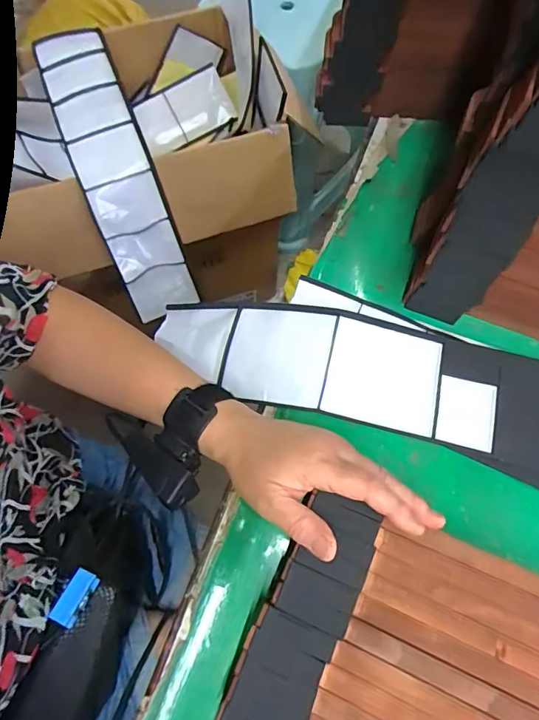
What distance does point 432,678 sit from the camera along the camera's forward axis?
0.998 feet

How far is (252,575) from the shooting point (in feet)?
1.22

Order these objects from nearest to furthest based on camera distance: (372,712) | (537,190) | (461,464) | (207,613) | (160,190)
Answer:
(537,190), (372,712), (207,613), (461,464), (160,190)

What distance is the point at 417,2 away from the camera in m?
0.44

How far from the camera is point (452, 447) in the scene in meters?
0.40

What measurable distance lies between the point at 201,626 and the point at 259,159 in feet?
1.88

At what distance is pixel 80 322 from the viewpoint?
1.293ft

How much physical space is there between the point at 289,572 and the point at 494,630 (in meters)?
0.14

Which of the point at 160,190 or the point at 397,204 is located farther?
the point at 160,190

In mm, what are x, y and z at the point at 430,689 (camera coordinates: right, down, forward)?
(101, 208, 303)

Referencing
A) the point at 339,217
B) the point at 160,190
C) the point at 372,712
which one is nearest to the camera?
the point at 372,712

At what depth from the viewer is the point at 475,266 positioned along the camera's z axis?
360mm

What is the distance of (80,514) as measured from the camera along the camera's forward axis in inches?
17.25

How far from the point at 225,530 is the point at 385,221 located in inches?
13.37

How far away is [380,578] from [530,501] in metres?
0.15

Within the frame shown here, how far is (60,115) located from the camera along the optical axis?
636mm

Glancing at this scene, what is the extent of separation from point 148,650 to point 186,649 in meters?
0.14

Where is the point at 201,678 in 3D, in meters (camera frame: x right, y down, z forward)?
(-0.049, 0.231, 0.347)

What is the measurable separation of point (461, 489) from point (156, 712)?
11.10 inches

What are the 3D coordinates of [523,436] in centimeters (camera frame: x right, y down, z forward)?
(21.1, 6.3, 39.8)

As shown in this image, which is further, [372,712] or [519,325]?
[519,325]

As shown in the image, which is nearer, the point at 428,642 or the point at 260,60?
the point at 428,642

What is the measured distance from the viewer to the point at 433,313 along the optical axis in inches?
17.45
